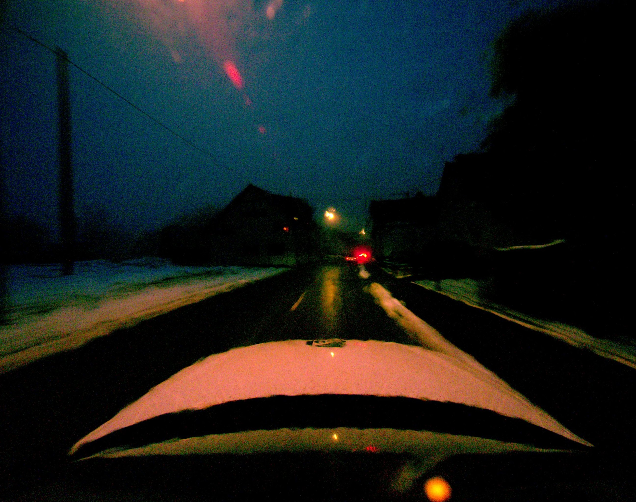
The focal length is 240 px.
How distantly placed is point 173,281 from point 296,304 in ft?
18.2

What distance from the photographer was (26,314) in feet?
15.7

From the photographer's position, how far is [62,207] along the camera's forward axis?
11.8 metres

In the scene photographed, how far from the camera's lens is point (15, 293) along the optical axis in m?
6.48

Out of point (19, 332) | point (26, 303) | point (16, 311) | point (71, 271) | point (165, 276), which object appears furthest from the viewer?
point (71, 271)

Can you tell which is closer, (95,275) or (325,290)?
(325,290)

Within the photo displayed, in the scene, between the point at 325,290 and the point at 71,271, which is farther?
the point at 71,271

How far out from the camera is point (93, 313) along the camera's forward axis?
17.3 feet

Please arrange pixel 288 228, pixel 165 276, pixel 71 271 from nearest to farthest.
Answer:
pixel 165 276, pixel 71 271, pixel 288 228

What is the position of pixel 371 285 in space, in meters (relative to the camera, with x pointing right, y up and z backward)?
(1.90, -1.38, -9.18)

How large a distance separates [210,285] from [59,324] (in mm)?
5123

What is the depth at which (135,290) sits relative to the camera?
7.40 m

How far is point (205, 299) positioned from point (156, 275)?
4.06 m

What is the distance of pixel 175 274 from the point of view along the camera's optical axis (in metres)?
10.9

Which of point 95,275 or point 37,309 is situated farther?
point 95,275

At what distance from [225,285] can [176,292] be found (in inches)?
92.6

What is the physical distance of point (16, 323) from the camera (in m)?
4.35

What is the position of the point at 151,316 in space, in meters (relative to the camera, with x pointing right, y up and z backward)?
(-4.05, -1.56, -5.64)

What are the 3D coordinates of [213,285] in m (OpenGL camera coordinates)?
(-4.48, -1.44, -9.74)

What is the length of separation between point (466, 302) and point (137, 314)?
7.98 m

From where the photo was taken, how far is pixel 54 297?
6.00m

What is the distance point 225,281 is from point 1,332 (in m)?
7.42

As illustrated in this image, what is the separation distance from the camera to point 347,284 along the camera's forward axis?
37.1 ft
